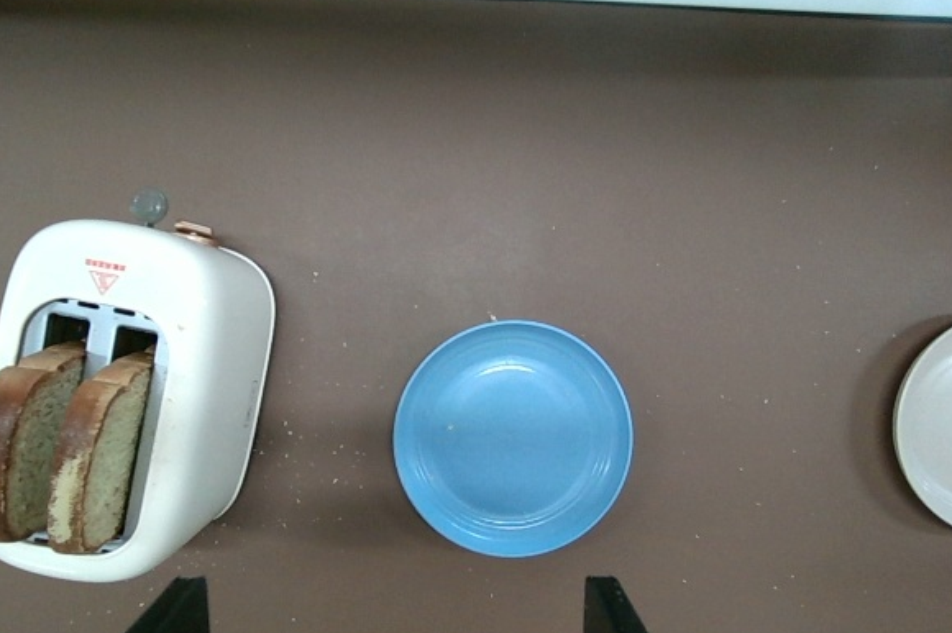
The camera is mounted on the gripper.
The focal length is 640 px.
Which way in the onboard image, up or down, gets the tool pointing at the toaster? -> up
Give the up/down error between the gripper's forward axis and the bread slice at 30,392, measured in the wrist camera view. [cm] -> up: 2.5
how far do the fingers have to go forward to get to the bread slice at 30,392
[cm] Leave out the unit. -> 16.7
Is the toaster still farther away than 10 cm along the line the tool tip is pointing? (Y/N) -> Y
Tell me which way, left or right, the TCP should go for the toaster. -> left
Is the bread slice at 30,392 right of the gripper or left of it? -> left
